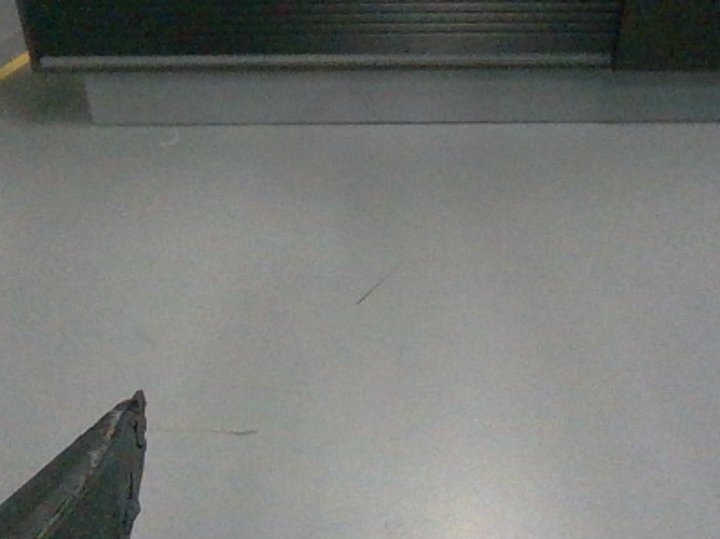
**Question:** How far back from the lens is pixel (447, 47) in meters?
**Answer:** Depth: 1.57 m.

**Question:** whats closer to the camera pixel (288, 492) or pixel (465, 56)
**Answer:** The nearer one is pixel (288, 492).

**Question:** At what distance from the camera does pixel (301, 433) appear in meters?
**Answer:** Estimated at 0.89 m.

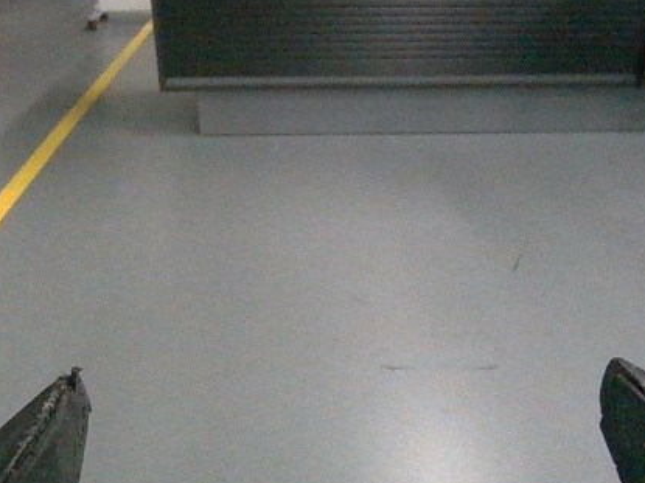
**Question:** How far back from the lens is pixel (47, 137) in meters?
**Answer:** Depth: 1.80 m.

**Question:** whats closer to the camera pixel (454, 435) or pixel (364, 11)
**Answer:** The nearer one is pixel (454, 435).

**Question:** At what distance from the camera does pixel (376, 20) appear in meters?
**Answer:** Estimated at 1.62 m.

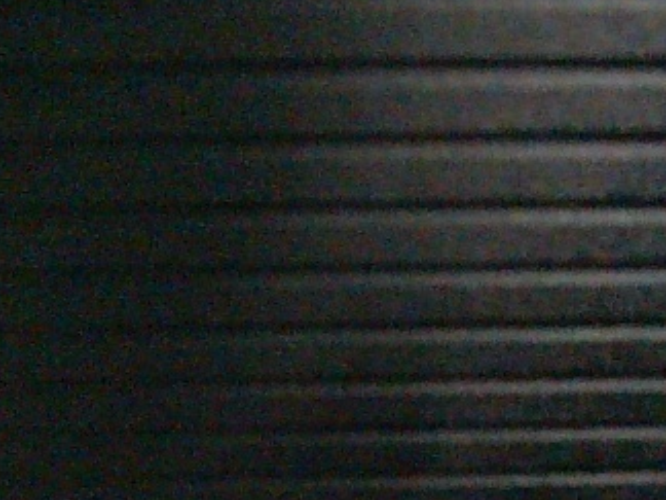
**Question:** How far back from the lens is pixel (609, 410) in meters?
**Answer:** Depth: 0.30 m.

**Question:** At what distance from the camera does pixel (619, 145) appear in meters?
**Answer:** Estimated at 0.26 m.

